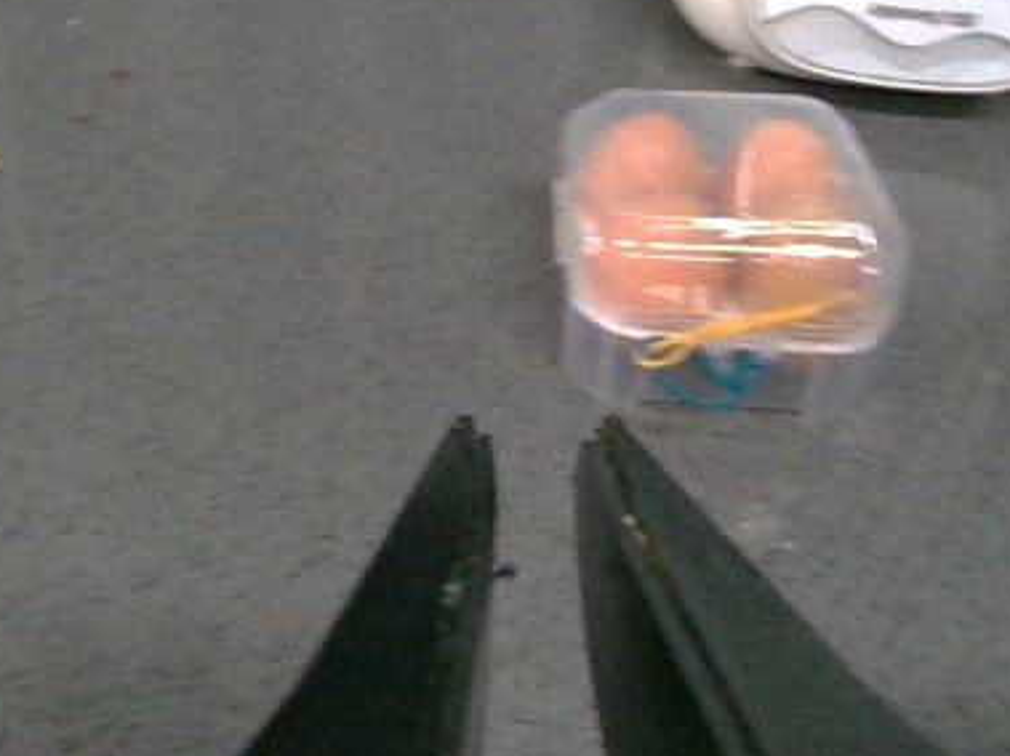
distance camera to the egg at pixel column 656, row 267: 31.0 cm
the egg at pixel column 656, row 267 width: 3.9 cm
